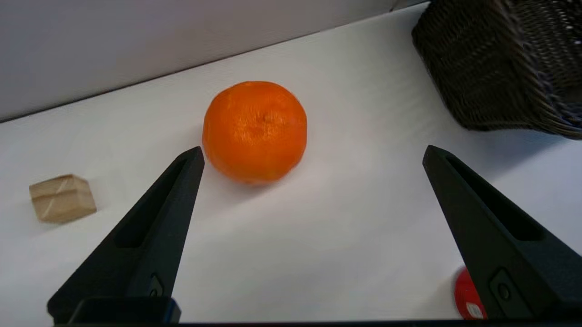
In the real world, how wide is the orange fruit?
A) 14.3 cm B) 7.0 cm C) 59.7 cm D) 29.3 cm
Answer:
B) 7.0 cm
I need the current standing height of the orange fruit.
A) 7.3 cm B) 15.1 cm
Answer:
A) 7.3 cm
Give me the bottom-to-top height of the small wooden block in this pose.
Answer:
2.6 cm
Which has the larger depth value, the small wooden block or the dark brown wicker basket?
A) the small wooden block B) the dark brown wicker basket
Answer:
B) the dark brown wicker basket
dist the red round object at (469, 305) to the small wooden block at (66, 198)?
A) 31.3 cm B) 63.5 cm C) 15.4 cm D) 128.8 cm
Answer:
A) 31.3 cm
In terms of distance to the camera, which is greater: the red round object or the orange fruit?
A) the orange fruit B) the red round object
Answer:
B) the red round object
